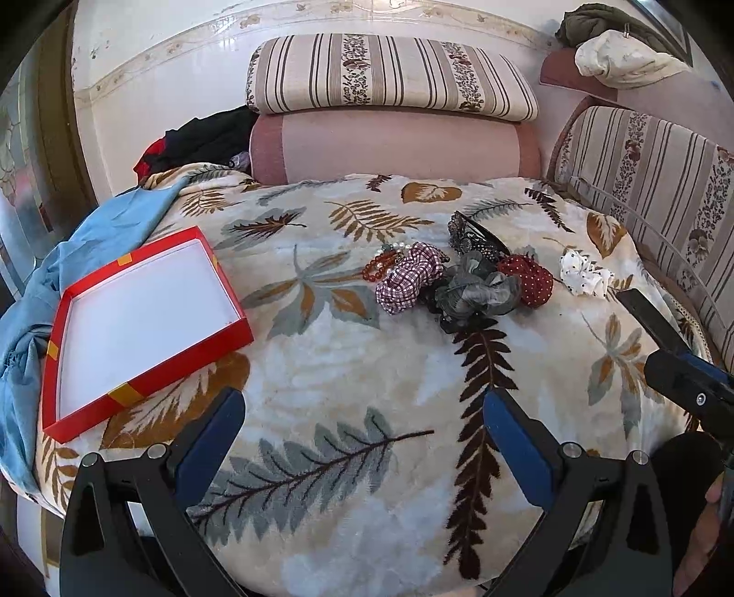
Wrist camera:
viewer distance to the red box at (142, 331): 240 mm.
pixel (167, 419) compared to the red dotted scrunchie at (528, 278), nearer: Pixel (167, 419).
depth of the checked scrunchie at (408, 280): 234 mm.
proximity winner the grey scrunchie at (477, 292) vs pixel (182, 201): The grey scrunchie at (477, 292).
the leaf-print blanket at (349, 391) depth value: 214 mm.
